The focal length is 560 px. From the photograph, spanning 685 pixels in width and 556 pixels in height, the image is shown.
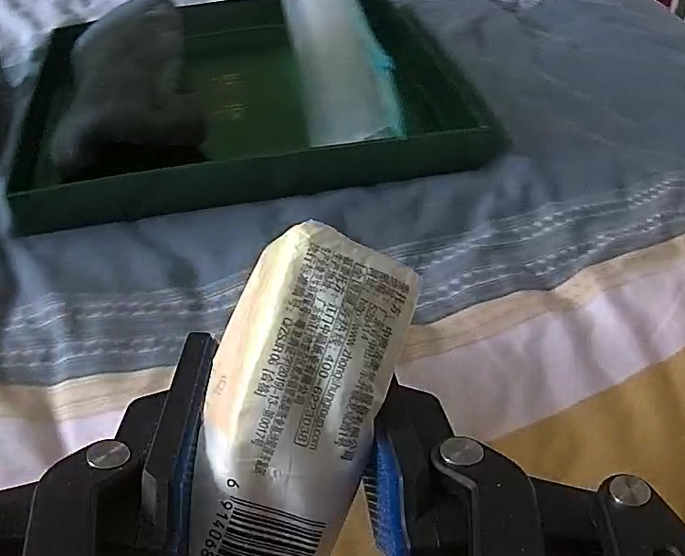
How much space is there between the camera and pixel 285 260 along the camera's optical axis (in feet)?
0.30

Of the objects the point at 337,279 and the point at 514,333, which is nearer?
the point at 337,279

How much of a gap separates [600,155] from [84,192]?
39.0cm

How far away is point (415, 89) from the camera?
454mm

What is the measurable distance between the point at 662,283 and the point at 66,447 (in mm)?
380

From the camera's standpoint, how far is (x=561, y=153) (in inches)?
16.72

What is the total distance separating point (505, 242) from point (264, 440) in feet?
1.01

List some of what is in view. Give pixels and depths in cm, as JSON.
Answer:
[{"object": "bed", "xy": [594, 126], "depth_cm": 45.1}]

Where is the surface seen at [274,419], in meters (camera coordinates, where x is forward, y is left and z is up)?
(0.086, 0.010, -0.022)

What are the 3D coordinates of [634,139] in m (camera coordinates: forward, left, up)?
(0.449, -0.261, 0.113)

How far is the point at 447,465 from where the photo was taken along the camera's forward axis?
0.08 metres

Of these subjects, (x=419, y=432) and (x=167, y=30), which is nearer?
(x=419, y=432)

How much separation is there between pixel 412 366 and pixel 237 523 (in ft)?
0.76

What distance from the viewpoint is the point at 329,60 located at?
43.0cm

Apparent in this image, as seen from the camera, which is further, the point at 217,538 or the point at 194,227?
the point at 194,227

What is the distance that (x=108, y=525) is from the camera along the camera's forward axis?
6.7 cm

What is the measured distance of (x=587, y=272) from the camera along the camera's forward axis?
1.162 ft

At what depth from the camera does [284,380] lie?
87 millimetres
